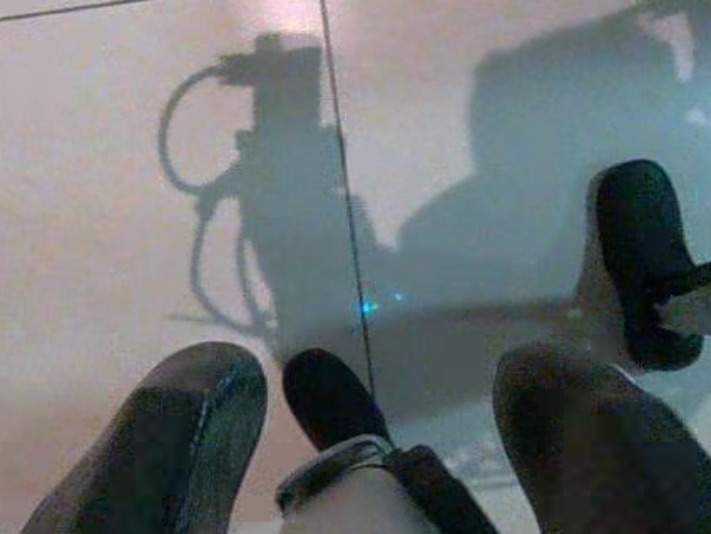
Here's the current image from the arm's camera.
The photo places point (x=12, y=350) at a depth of 61 cm.
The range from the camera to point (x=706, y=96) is 63 cm.
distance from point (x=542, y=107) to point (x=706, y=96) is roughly 15 cm
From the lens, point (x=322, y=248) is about 62 cm away.
